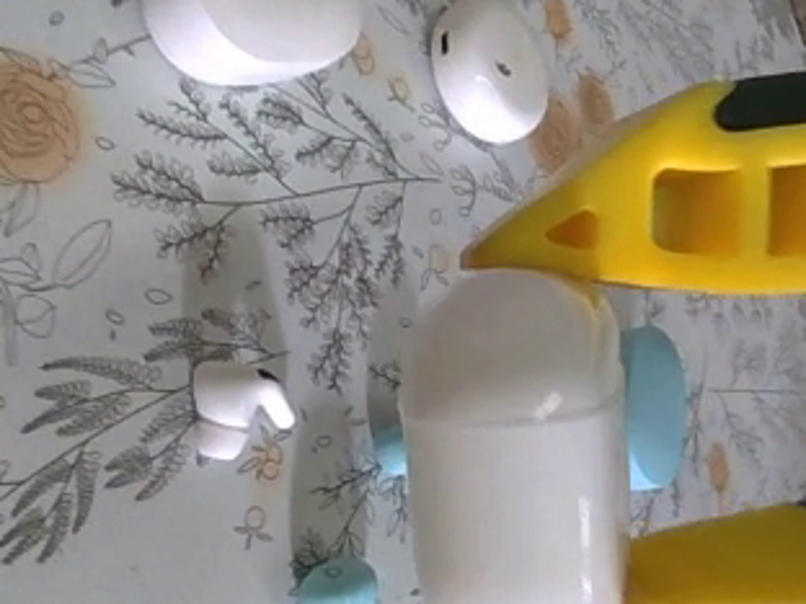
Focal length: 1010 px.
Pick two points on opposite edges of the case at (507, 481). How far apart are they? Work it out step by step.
Real size ≈ 2.3 cm
Opposite edges: (409, 488), (625, 474)
Size in the image = sqrt((625 - 409)^2 + (488 - 474)^2) = 216 px
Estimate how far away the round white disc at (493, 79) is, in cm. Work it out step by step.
Real size ≈ 4.9 cm
Opposite edges: (455, 3), (522, 137)
Size in the image = sqrt((522 - 455)^2 + (137 - 3)^2) = 150 px
Depth = focal length * real size / size in the image = 1010 * 4.9 / 150 = 33.0 cm
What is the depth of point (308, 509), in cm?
25.5
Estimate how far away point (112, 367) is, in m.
0.221
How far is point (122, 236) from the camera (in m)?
0.229
